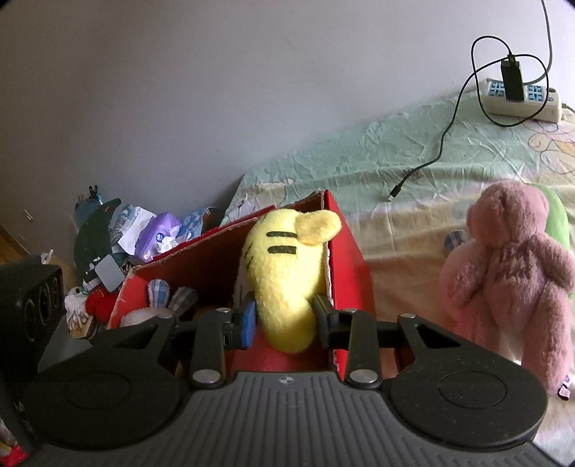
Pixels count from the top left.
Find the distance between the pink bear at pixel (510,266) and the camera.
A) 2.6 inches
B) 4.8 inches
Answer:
B) 4.8 inches
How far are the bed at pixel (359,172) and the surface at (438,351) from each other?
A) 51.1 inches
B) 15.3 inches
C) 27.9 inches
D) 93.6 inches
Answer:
B) 15.3 inches
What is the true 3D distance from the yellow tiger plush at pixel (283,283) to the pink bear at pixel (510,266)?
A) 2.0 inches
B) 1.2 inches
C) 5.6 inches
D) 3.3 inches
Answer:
C) 5.6 inches
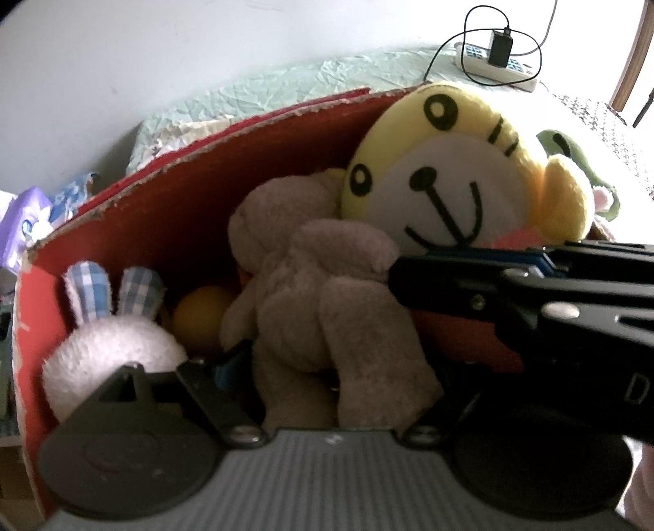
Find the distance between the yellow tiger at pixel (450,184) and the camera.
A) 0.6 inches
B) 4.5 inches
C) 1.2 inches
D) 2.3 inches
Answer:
B) 4.5 inches
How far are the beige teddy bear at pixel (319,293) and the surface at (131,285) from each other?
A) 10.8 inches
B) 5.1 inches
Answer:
B) 5.1 inches
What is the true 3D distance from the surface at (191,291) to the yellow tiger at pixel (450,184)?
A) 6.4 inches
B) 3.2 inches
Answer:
A) 6.4 inches
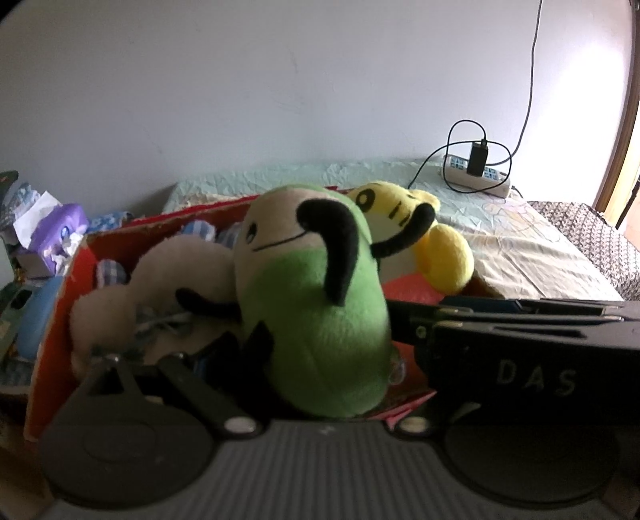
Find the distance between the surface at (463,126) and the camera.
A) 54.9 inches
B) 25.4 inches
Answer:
B) 25.4 inches
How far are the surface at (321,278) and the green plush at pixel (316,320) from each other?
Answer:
0.6 inches.
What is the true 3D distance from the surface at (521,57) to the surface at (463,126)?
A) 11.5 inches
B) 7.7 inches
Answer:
A) 11.5 inches
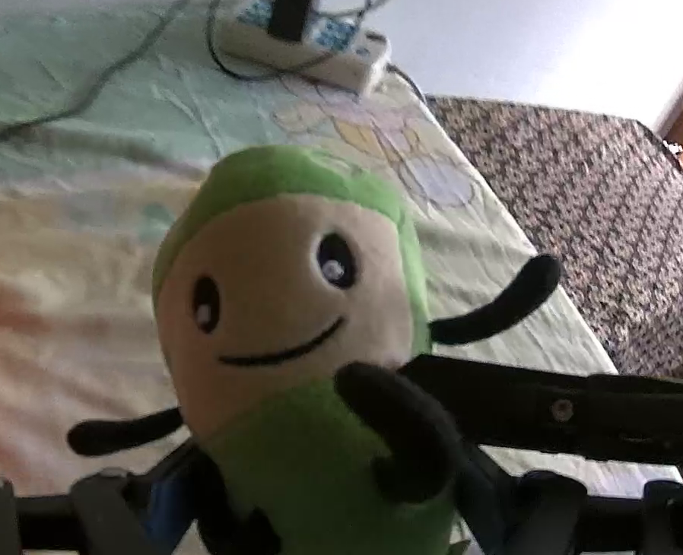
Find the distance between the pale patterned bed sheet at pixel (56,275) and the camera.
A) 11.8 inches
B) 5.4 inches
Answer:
A) 11.8 inches
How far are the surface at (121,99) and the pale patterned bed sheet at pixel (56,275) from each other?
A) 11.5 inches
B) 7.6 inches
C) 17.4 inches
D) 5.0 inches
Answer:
B) 7.6 inches
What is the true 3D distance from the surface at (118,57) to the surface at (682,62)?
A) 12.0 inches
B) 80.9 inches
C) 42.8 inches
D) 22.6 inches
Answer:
C) 42.8 inches
